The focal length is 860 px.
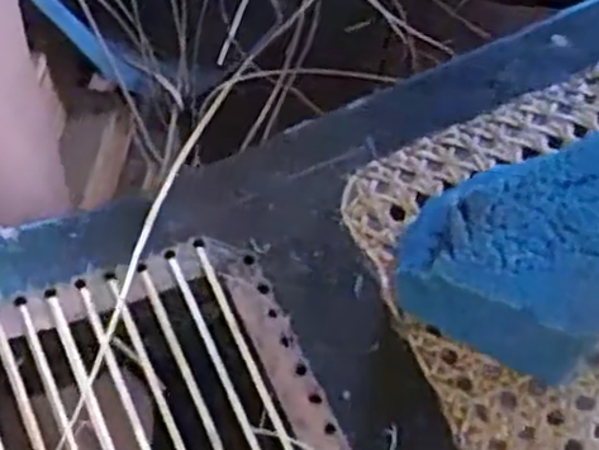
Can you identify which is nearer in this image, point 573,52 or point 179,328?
point 179,328

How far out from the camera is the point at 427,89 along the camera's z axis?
38.7 centimetres

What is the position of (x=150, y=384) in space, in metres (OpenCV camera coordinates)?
(-0.058, 0.062, 0.335)

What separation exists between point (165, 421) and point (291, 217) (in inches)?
3.90

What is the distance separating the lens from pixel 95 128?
61.5 centimetres

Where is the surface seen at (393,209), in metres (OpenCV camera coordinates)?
(0.040, -0.006, 0.365)

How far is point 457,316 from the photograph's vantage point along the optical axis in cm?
32.3

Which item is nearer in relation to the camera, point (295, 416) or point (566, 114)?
point (295, 416)

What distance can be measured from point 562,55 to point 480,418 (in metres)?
0.167

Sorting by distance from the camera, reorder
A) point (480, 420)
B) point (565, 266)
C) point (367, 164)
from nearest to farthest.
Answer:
1. point (565, 266)
2. point (480, 420)
3. point (367, 164)

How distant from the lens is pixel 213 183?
0.374m

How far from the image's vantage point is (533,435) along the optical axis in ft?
1.094

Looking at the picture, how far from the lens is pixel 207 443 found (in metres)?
0.332

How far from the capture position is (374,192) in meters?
0.367

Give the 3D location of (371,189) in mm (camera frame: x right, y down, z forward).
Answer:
(31, -15, 368)

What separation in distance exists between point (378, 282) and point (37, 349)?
0.138 m

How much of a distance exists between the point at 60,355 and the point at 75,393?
0.017 metres

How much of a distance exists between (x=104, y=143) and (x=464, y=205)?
37.0 cm

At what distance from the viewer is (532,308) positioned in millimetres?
300

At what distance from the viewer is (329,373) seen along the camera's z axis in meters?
0.345

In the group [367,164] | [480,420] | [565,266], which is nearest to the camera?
[565,266]
